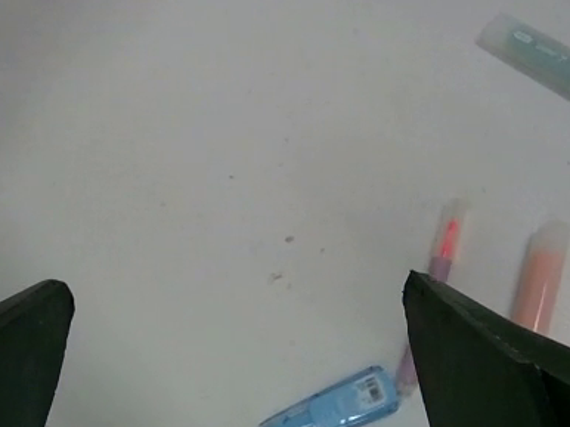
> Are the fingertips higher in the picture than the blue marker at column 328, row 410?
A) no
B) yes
B) yes
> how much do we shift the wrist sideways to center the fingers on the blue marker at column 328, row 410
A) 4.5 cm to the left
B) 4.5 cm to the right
B) 4.5 cm to the right
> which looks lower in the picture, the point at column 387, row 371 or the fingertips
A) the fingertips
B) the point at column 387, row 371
B) the point at column 387, row 371
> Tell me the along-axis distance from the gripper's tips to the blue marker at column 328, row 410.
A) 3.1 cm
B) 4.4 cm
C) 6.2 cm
B) 4.4 cm
